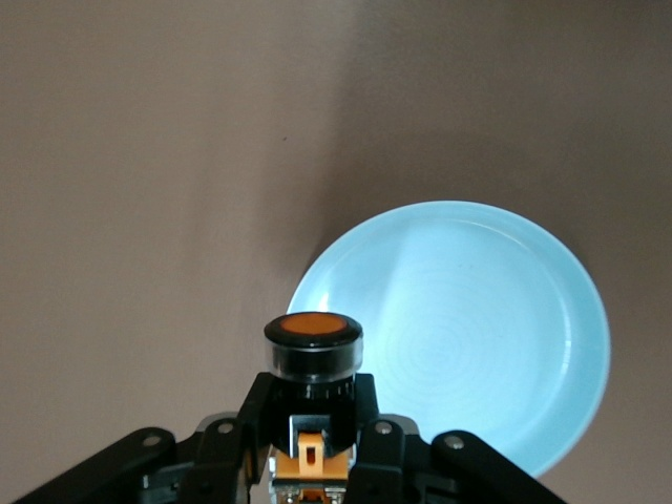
Query: Is the camera closer to the orange switch seen at (313,361) than to the blue plate seen at (482,326)?
Result: yes
Query: How far away does the surface at (119,24) sit from the point where this was shot in centimeters?
Result: roughly 22.2 cm
Query: Camera distance of the surface at (204,231) in centimeters?
Result: roughly 24.1 cm
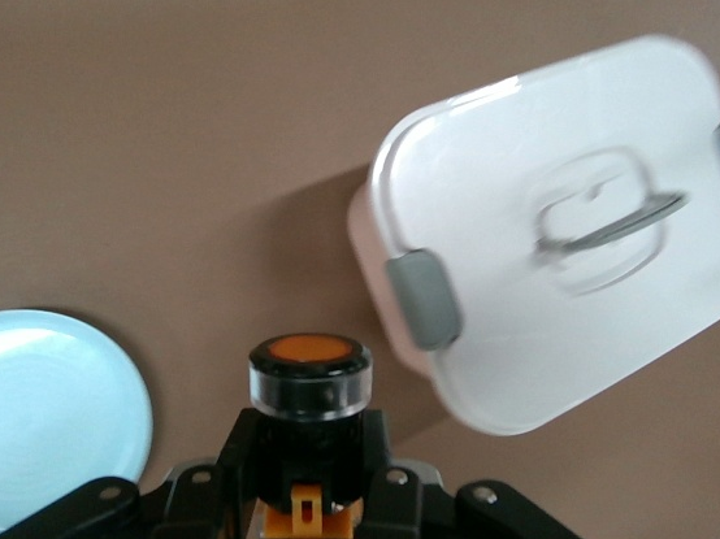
Query: Is the camera closer to the surface at (386,65) than to the plate seen at (13,422)?
Result: no
Query: How far away does the box seen at (559,235) sit from the point where this was shot in centimeters?
Result: roughly 36.5 cm
Query: Camera distance of the switch seen at (309,383) in centimeters?
Result: roughly 12.9 cm
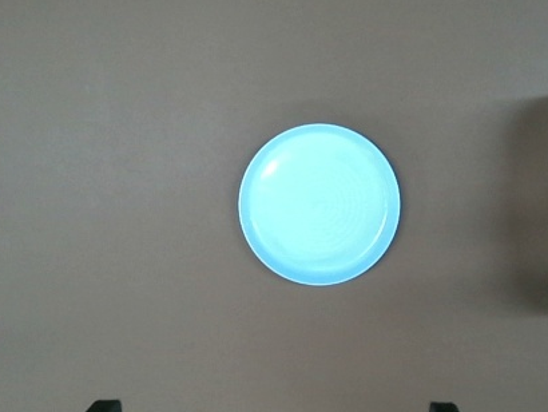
Query: How far away does the blue plate seen at (321,203) sit from the point where this was shot in centimeters?
Result: roughly 60.5 cm
Query: Camera distance of the surface at (52,205) in centimeters?
Result: roughly 64.4 cm
